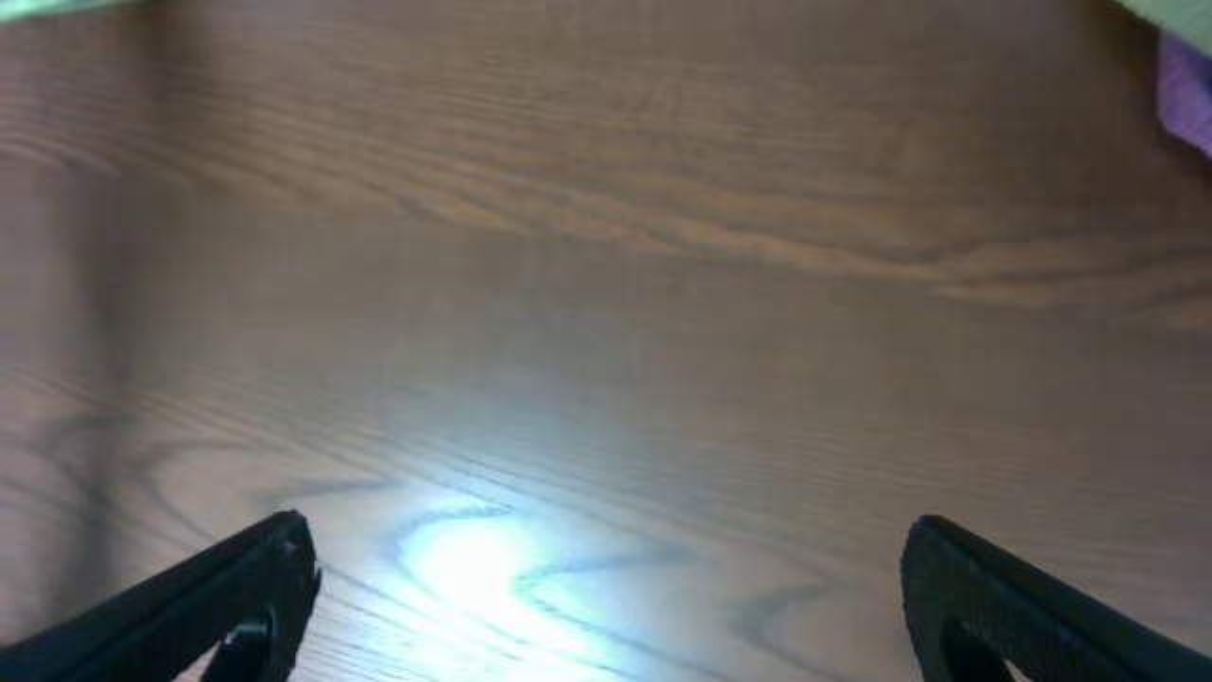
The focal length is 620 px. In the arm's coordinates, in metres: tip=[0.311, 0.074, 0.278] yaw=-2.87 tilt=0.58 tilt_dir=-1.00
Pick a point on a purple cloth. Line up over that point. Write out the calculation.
Purple cloth: at (1176, 112)
Spot straight below the gripper: (690, 451)
Error right in the image ≈ 0.264 m
Error up in the image ≈ 0.187 m
Image right, in the arm's axes = (cos(yaw), sin(yaw)) = (cos(-2.87), sin(-2.87)) = (-0.963, -0.268)
Image up, in the arm's axes = (-sin(yaw), cos(yaw)) = (0.268, -0.963)
Move = error right · image right + error up · image up = 0.264 · (-0.963, -0.268) + 0.187 · (0.268, -0.963) = (-0.204, -0.251) m
Goal = tip + move = (0.311, 0.074) + (-0.204, -0.251) = (0.107, -0.177) m
Length of the move = √((-0.204)² + (-0.251)²) = 0.323 m
Already lined up (within 0.02 m)? 0.323 ≥ 0.02, so no
